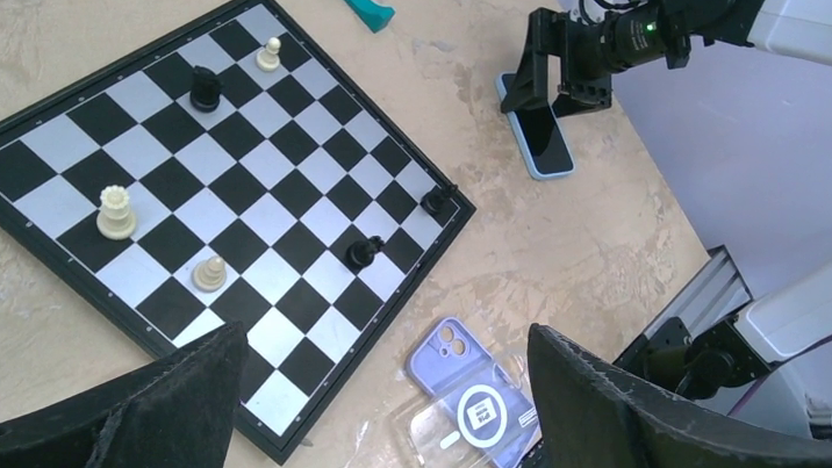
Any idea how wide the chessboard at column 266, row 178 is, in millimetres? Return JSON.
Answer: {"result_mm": 314}
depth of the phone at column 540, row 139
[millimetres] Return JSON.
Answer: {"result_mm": 646}
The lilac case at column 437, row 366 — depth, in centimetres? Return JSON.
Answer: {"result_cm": 48.0}
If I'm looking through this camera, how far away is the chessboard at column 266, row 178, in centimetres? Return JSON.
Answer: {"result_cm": 43.3}
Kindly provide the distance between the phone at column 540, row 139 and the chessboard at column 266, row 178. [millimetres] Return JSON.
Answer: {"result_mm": 371}
